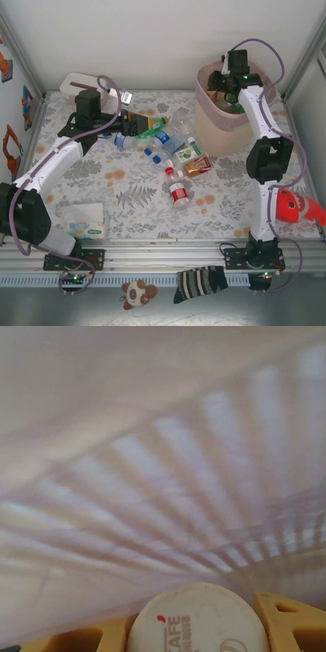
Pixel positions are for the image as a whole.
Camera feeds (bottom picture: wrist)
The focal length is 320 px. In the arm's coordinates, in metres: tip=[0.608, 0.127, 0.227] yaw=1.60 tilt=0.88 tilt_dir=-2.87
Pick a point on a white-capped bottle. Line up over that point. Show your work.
White-capped bottle: pixel (198, 648)
Going straight down, the gripper lands at: (198, 610)
Offset right in the picture ~ 0.009 m
Offset up in the picture ~ -0.008 m
Picture right, in the arm's axes = (cos(yaw), sin(yaw)) = (cos(1.60), sin(1.60)) = (-0.029, 1.000)
Picture up, in the arm's axes = (-sin(yaw), cos(yaw)) = (-1.000, -0.029)
Move = offset right * picture right + offset up * picture up = 0.009 * (-0.029, 1.000) + (-0.008) * (-1.000, -0.029) = (0.008, 0.009) m
Goal = tip + move = (0.608, 0.127) + (0.008, 0.009) = (0.616, 0.136) m
Length of the move = sqrt(0.008**2 + 0.009**2) = 0.012 m
Already lined up (within 0.02 m)? 0.012 < 0.02, so yes
